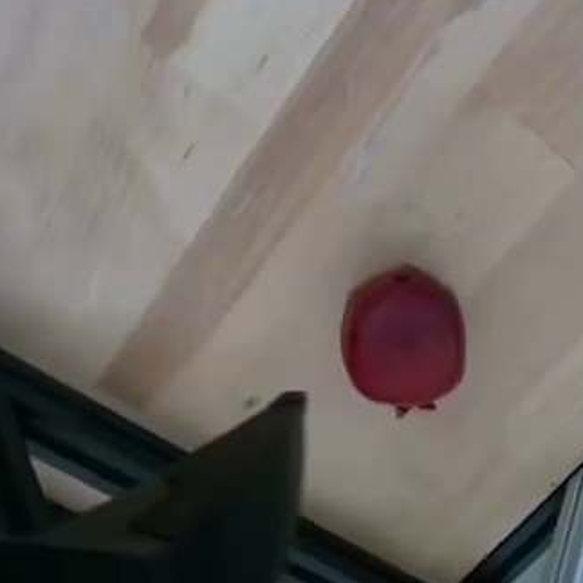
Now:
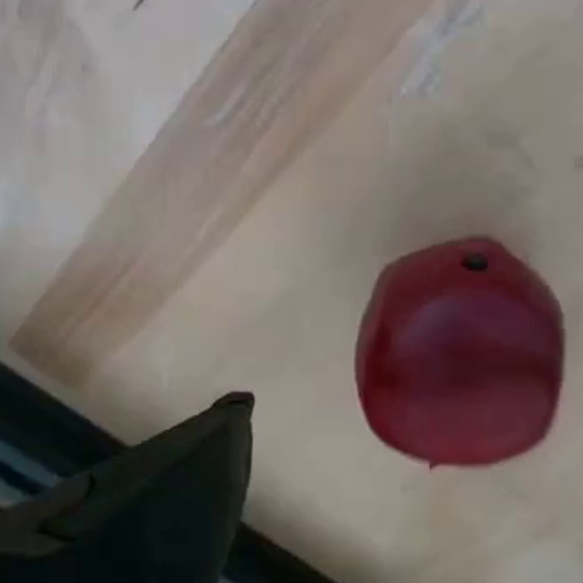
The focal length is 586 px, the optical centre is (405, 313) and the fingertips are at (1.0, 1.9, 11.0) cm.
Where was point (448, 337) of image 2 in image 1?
[392, 324]
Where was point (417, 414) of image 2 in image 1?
[382, 374]
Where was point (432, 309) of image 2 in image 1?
[380, 309]
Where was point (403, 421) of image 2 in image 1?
[374, 381]
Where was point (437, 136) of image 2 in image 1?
[372, 210]
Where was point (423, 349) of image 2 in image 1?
[379, 334]
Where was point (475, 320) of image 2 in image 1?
[406, 311]
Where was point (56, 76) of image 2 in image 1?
[134, 203]
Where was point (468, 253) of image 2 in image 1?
[397, 273]
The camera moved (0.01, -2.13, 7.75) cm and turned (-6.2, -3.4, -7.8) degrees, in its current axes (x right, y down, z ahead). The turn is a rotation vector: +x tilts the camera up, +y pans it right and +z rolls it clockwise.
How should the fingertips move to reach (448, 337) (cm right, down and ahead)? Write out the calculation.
Same point in image 1: (392, 324)
Lens distortion: small
Without the rotation = (392, 324) rotated by (6.2, 3.4, 7.8) degrees = (430, 261)
Parallax in y = 261 - 337 = -76 px
Pixels from centre = 261 - 313 = -52 px
Depth = (focal length * move down - pixels from centre * move ahead) / parallax = (586 * (-2.13) - (-52) * 7.75) / (-76) = (-1248.18 - (-403)) / (-76) = -845.18 / (-76) = 11.1 cm
Right of the camera = (x - centre x) * depth / focal length = (448 - 405) * 11.1 / 586 = 0.8 cm
Down from the camera = (y - centre y) * depth / focal length = (337 - 313) * 11.1 / 586 = 0.5 cm
From the fingertips = (right, down, depth) - fingertips = (0.8, 0.5, 11.1) - (1.0, 1.9, 11.0) = (-0.2, -1.4, 0.1) cm
Is that point where the fingertips would close? maybe
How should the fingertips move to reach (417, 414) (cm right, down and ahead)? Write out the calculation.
Same point in image 1: (382, 374)
Lens distortion: small
Without the rotation = (382, 374) rotated by (6.2, 3.4, 7.8) degrees = (413, 309)
Parallax in y = 309 - 414 = -105 px
Pixels from centre = 309 - 313 = -4 px
Depth = (focal length * move down - pixels from centre * move ahead) / parallax = (586 * (-2.13) - (-4) * 7.75) / (-105) = (-1248.18 - (-31)) / (-105) = -1217.18 / (-105) = 11.6 cm
Right of the camera = (x - centre x) * depth / focal length = (417 - 405) * 11.6 / 586 = 0.2 cm
Down from the camera = (y - centre y) * depth / focal length = (414 - 313) * 11.6 / 586 = 2.0 cm
From the fingertips = (right, down, depth) - fingertips = (0.2, 2.0, 11.6) - (1.0, 1.9, 11.0) = (-0.8, 0.1, 0.6) cm
Is that point where the fingertips would close? maybe
